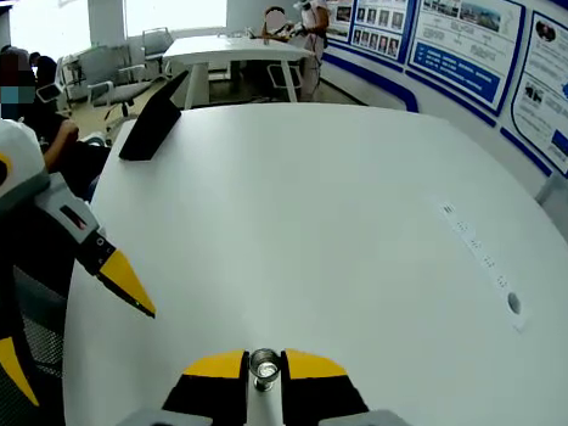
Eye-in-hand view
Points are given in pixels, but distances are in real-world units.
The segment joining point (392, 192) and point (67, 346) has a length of 503mm.
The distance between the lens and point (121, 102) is 1649mm.
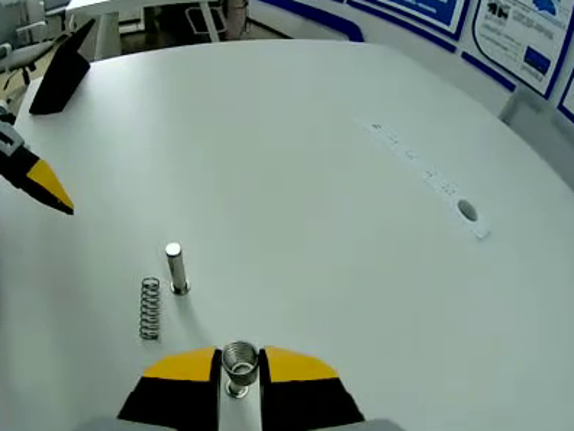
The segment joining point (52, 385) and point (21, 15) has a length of 4459mm.
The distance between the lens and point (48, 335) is 181mm.
